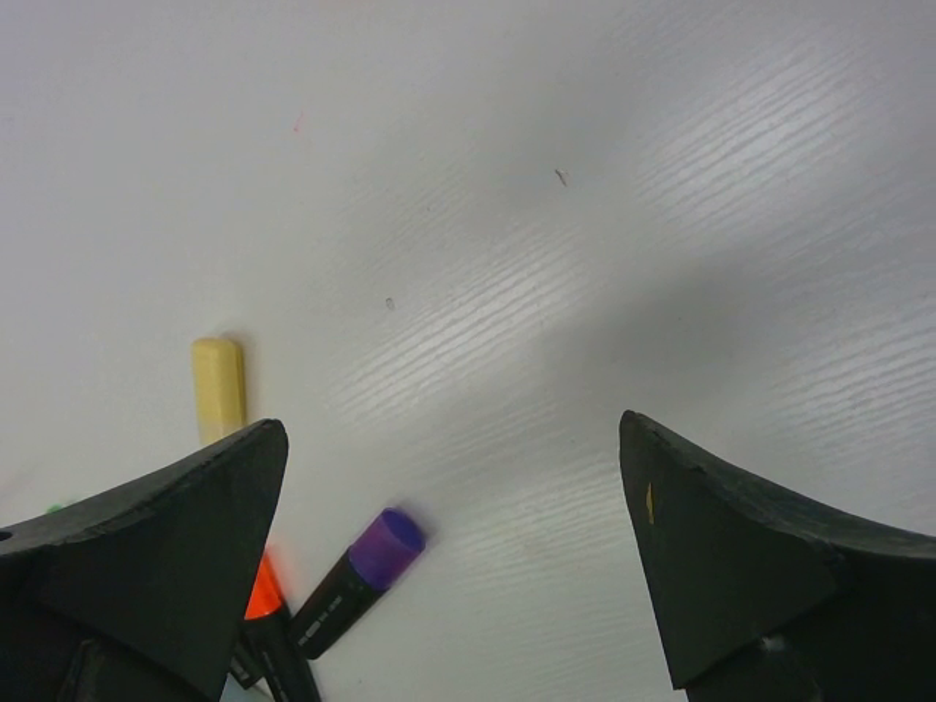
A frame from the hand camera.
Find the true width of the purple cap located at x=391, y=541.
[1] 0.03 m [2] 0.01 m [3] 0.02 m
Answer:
[1] 0.03 m
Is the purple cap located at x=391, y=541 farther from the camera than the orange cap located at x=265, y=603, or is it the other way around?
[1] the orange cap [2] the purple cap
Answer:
[1] the orange cap
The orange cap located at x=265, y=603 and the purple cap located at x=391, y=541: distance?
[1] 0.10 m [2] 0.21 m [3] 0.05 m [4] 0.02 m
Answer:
[1] 0.10 m
